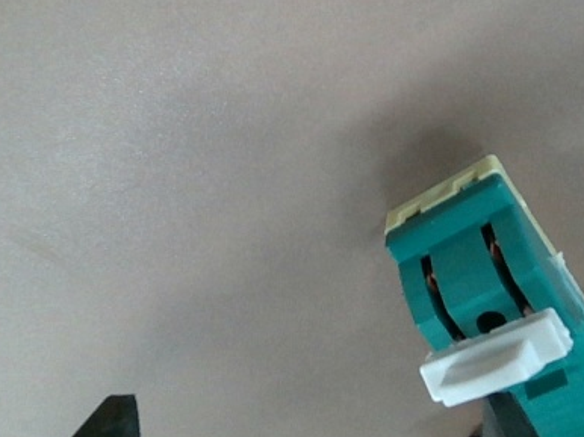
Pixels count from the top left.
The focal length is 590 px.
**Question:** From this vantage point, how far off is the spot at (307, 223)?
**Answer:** 21.6 cm.

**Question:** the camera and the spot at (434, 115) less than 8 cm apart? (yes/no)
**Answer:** No.

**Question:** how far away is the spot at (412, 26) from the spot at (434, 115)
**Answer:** 3.0 cm.

